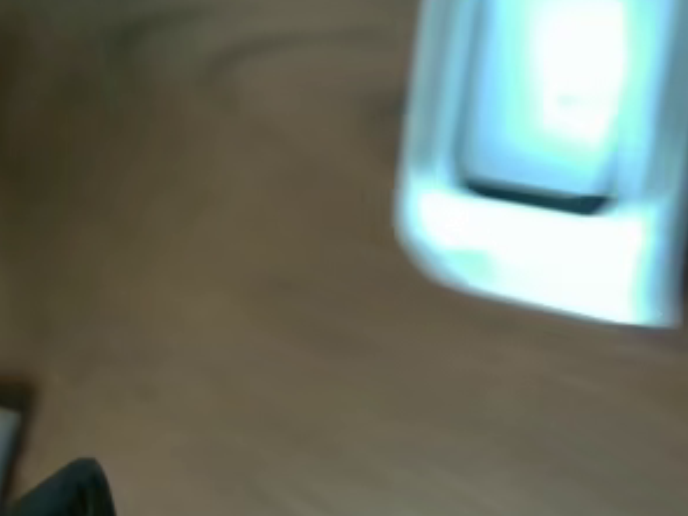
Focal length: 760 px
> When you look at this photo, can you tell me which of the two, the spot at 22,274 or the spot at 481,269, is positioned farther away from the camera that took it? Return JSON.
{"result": "spot at 22,274"}
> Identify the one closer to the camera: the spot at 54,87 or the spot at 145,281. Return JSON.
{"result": "spot at 145,281"}
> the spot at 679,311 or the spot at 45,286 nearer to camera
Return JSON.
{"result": "spot at 679,311"}
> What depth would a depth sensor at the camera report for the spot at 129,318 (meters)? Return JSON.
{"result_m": 0.405}
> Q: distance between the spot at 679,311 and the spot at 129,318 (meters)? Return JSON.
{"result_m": 0.270}
